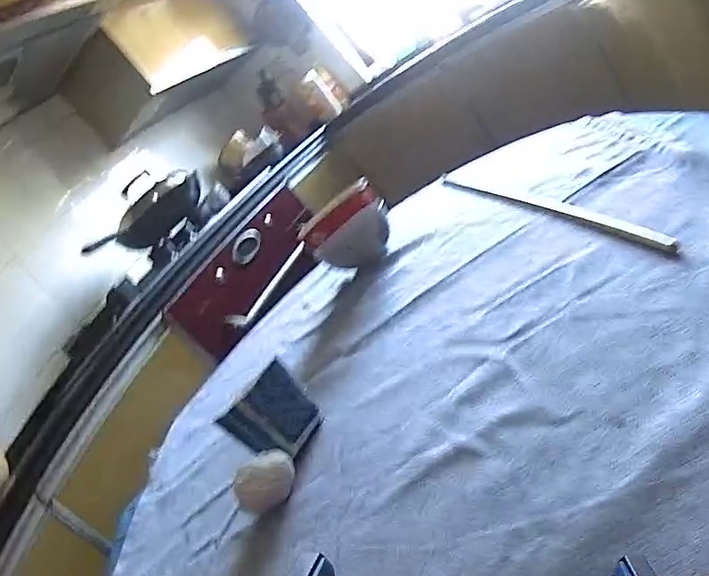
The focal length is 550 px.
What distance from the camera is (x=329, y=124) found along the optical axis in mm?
1766

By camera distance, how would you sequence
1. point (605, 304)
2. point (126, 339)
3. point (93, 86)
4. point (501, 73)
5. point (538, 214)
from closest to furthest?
point (605, 304) < point (538, 214) < point (126, 339) < point (501, 73) < point (93, 86)

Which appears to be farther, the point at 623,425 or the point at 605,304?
the point at 605,304

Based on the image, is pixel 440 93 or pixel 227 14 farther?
pixel 227 14

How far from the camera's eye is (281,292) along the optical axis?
1257mm

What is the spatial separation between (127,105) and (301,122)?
2.541ft

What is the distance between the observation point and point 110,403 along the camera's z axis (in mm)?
860

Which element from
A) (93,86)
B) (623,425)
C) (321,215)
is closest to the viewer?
(623,425)

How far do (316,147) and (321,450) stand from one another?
1.376 meters

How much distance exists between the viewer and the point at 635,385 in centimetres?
25.7

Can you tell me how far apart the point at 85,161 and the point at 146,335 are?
41.75 inches

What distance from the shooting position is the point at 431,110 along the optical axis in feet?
5.355

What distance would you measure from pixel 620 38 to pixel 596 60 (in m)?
0.097

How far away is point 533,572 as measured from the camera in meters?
0.209

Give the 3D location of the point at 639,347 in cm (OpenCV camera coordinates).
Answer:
(15.8, 2.9, 27.7)

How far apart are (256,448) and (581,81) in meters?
1.400

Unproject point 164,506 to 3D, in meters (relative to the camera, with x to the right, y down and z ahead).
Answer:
(-0.246, 0.252, 0.612)

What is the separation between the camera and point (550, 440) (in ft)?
0.885

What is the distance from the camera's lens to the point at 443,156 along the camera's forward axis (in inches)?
66.16

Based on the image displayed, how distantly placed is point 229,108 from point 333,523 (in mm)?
2281

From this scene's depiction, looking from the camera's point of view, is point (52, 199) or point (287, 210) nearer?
point (287, 210)

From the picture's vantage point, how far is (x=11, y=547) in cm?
62.3

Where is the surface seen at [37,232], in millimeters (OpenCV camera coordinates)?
(-966, -221, 1468)
